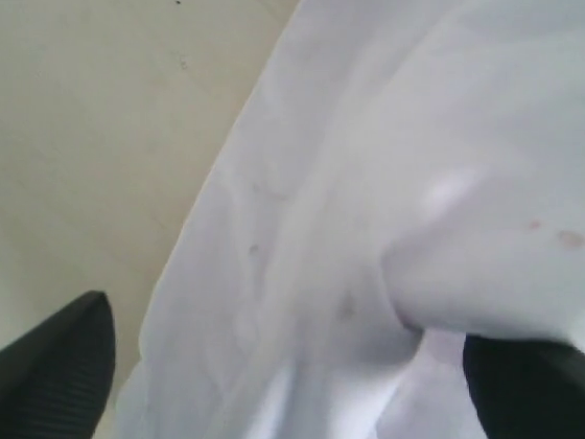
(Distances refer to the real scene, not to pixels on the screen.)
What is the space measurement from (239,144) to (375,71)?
62 millimetres

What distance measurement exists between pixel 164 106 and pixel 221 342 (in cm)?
10.2

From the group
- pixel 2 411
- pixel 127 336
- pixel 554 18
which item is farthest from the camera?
pixel 554 18

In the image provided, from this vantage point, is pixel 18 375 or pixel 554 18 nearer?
pixel 18 375

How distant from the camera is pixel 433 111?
7.29 inches

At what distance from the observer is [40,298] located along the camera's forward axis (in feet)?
0.776

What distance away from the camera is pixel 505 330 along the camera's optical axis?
0.100 meters

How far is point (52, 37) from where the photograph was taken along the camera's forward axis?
0.739 ft

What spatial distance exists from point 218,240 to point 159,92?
0.225ft

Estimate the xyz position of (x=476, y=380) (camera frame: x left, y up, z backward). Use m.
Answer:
(-0.036, -0.031, -0.103)

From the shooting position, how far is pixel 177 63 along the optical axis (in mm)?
216

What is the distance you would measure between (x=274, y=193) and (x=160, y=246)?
0.184 feet

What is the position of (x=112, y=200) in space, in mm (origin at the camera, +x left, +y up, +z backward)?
(79, 9, -227)

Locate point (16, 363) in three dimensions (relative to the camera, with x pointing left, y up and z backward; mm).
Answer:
(44, -23, -84)

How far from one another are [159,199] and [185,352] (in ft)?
0.217

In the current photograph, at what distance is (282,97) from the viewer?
0.683 feet

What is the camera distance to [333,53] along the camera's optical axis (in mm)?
203

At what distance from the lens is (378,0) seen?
7.80 inches

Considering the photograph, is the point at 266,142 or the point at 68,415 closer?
the point at 68,415

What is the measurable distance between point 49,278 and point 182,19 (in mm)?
129

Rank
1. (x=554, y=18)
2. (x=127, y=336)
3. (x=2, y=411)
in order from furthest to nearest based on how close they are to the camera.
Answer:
(x=554, y=18) > (x=127, y=336) > (x=2, y=411)

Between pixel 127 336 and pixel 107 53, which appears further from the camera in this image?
pixel 107 53

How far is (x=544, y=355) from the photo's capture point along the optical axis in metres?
0.090
